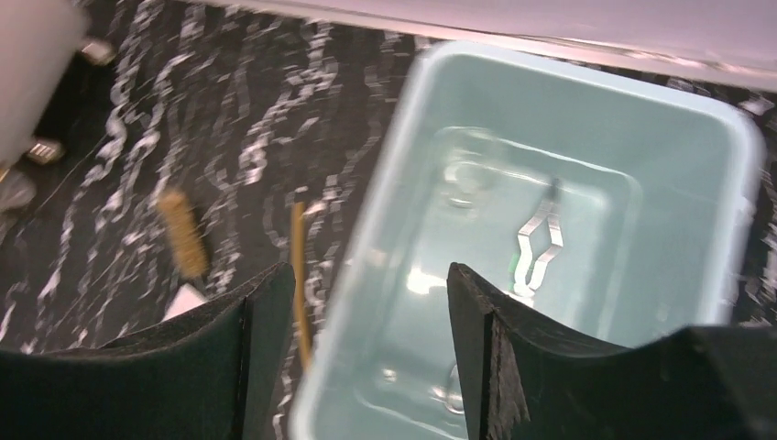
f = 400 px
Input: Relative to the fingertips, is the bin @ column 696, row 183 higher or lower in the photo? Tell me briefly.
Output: In the photo, the bin @ column 696, row 183 appears higher than the fingertips.
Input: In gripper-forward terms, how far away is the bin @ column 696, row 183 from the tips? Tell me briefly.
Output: About 10.5 cm.
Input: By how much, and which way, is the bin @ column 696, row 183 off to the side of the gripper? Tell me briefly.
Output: 21.6 cm right, roughly.
